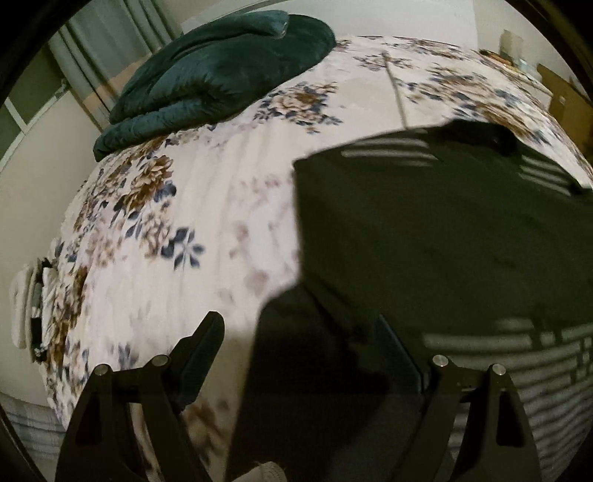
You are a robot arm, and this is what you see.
Quick one: depth of the garment at (426, 241)?

0.186 meters

What's the depth to the dark green quilted blanket at (222, 74)?

0.334 meters

Depth to point (344, 58), please.

0.514 meters

How far is point (201, 159) from where the picture was taken?

0.355 meters

How far are the dark green quilted blanket at (222, 74) and point (416, 75) from each other?

0.458 meters

So how far away from us is point (184, 202) in this picture?

0.306 meters

Say the depth of point (339, 362).

0.161 meters

